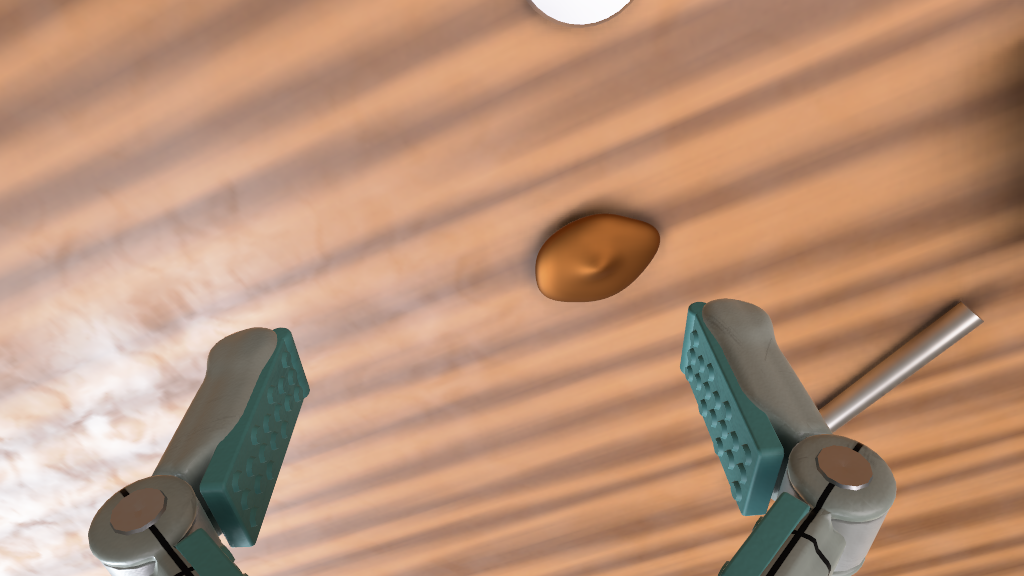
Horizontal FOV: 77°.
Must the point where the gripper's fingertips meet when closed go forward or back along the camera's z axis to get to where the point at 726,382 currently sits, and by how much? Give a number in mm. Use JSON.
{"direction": "back", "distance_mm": 21}

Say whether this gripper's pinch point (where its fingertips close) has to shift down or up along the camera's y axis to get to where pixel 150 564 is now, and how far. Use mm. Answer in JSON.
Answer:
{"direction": "down", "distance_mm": 24}

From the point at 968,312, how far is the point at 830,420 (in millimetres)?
100

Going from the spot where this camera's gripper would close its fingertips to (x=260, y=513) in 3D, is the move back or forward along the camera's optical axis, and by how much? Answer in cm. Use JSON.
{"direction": "back", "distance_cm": 2.2}

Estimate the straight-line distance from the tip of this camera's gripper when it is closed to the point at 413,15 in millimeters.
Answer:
218

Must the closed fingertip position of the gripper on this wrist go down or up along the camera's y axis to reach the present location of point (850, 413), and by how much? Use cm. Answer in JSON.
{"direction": "down", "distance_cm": 6.8}

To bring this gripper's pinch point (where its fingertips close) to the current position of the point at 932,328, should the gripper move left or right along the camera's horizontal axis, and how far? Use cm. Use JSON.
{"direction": "right", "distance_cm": 25.0}

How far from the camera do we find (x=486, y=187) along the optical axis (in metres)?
0.335

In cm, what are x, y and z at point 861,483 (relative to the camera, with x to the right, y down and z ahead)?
(4.4, 2.5, 8.1)

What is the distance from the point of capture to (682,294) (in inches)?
14.70

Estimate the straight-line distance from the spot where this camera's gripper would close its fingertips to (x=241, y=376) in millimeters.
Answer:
43

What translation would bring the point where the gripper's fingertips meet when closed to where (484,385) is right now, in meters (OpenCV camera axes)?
(-0.014, 0.051, 0.290)

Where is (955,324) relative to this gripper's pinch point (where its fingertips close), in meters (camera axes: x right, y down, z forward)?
(0.258, 0.011, 0.252)

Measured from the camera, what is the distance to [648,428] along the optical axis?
1.419 feet

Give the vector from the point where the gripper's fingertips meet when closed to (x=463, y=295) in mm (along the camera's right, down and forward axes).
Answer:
(-24, -6, 252)

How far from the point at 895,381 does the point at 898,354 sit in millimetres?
17

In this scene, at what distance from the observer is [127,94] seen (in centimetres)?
30.6

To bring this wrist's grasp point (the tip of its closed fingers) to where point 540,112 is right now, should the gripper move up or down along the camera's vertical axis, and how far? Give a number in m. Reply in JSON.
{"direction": "up", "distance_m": 0.095}

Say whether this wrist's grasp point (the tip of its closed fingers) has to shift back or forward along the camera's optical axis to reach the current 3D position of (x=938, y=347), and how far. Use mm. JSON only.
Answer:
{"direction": "forward", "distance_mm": 258}
